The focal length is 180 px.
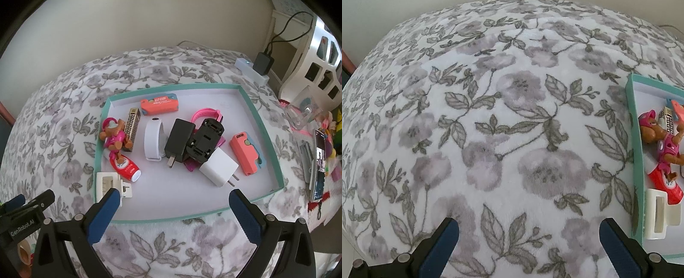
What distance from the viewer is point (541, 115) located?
0.734ft

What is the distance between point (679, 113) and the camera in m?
0.172

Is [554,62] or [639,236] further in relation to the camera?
[554,62]

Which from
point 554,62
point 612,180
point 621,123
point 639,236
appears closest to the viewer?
point 639,236

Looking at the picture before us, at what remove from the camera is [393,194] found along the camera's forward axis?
0.210m

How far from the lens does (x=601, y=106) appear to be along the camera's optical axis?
0.218 metres

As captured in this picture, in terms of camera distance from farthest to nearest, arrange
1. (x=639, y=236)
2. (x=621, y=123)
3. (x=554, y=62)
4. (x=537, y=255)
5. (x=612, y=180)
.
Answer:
(x=554, y=62), (x=621, y=123), (x=612, y=180), (x=537, y=255), (x=639, y=236)

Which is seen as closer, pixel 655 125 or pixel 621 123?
pixel 655 125

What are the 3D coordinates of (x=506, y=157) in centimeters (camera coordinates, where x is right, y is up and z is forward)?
(-0.8, -2.1, 20.6)

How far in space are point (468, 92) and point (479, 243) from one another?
204mm

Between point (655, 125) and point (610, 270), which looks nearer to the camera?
point (610, 270)

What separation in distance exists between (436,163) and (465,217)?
7.9 cm

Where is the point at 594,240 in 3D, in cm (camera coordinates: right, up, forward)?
(8.2, -10.0, 14.9)

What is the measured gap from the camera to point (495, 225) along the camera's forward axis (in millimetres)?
174

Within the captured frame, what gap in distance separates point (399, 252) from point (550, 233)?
0.198 meters

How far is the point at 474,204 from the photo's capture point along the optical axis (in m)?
0.188

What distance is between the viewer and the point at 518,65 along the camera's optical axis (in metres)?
0.271

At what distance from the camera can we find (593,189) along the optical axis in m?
0.174

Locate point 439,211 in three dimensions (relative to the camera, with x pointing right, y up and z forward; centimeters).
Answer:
(-8.7, -8.1, 19.0)

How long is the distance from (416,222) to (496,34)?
329 mm

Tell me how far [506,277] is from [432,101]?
0.860ft

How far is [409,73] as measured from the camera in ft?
1.013

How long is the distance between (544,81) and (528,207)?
17.1 cm
